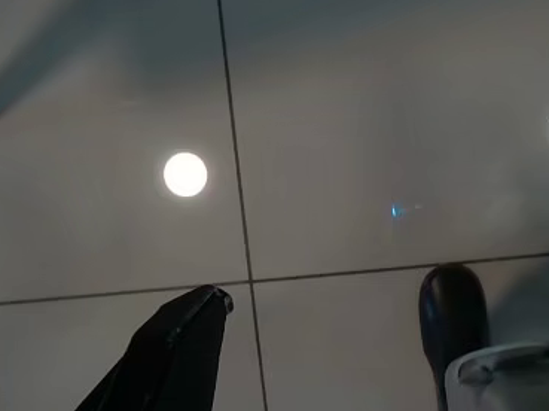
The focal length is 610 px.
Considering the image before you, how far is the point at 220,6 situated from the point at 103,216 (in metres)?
0.258

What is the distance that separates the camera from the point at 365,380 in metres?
0.652

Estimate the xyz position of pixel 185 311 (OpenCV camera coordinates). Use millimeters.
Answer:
(-14, 17, 98)

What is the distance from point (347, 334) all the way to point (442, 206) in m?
0.173

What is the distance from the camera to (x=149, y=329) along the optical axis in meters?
0.092

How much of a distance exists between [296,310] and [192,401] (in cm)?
57.3

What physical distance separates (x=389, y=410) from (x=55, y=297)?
1.270ft

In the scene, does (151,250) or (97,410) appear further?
(151,250)

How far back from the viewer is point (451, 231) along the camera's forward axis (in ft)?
2.059

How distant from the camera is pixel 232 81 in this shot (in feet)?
2.150

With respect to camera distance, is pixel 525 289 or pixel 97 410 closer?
pixel 97 410

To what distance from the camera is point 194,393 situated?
93 millimetres

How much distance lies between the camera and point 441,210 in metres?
0.628

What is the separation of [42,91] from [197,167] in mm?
183

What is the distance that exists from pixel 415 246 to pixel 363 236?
0.057m

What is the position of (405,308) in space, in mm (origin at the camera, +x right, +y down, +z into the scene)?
(143, 112, 642)

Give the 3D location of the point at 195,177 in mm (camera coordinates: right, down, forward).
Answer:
(-82, -30, 666)

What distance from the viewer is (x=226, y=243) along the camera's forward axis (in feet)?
2.174

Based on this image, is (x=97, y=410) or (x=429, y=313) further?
(x=429, y=313)

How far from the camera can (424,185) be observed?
629 millimetres

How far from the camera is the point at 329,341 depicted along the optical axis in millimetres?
655
